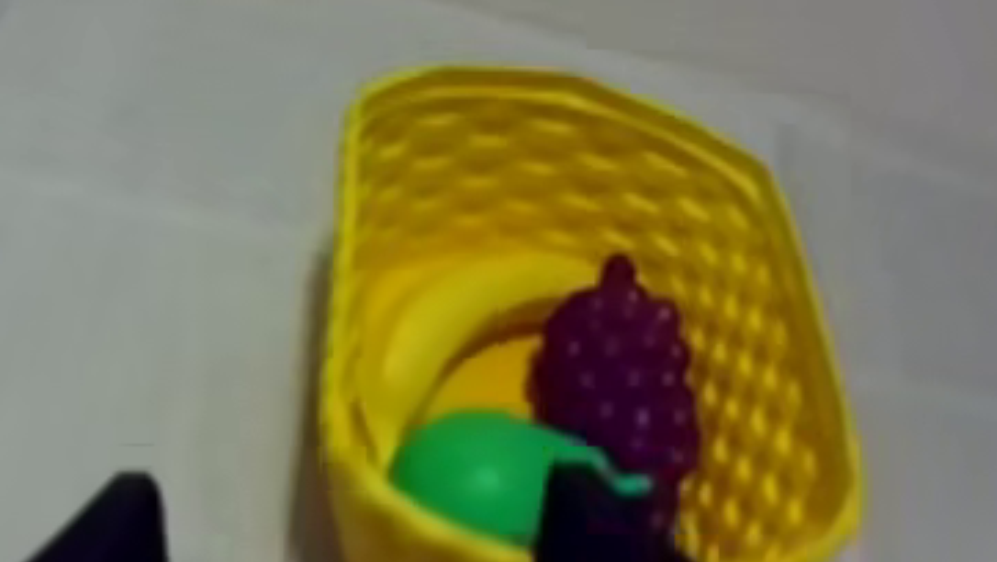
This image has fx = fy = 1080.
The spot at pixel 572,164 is 67 mm above the tabletop.
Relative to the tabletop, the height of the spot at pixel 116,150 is 0 mm.
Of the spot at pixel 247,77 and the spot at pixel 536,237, the spot at pixel 536,237 is higher.
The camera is 348 mm above the tabletop.
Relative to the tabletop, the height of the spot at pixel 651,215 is 58 mm.
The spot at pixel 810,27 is 48 mm above the tabletop.
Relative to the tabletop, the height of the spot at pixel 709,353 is 40 mm.
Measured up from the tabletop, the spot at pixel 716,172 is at 91 mm.
